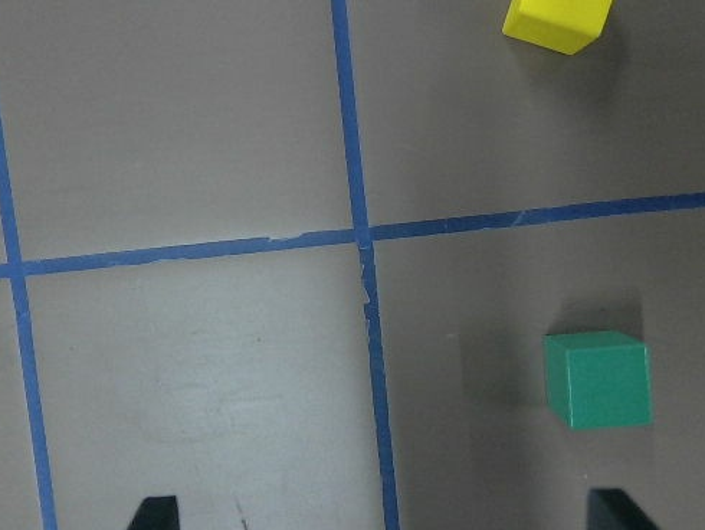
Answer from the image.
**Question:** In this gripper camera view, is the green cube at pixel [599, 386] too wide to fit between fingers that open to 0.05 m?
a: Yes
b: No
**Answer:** a

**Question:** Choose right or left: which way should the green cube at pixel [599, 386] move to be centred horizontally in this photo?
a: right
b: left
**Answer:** b

